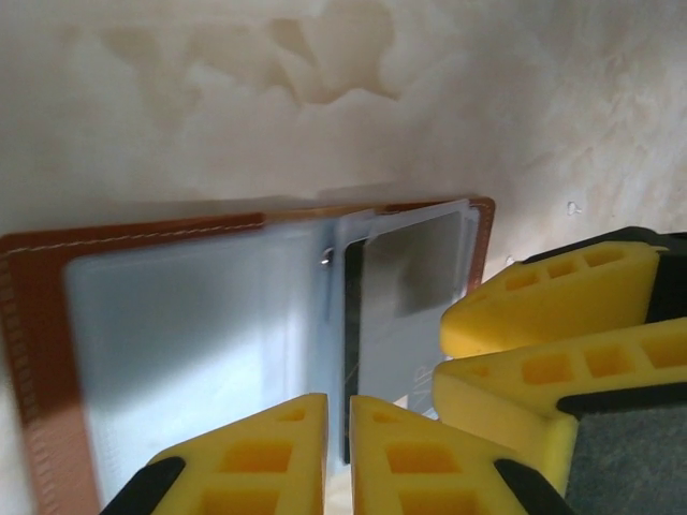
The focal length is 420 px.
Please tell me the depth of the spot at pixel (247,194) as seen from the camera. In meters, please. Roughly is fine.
Depth: 0.11 m.
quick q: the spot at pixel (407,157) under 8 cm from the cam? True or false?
false
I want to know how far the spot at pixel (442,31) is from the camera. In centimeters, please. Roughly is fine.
Estimated at 13 cm.
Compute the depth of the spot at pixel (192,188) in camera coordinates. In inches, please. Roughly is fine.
Maybe 4 in.
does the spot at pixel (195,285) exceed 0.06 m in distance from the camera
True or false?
true
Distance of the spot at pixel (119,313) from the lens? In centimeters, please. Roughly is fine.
It's roughly 10 cm from the lens.
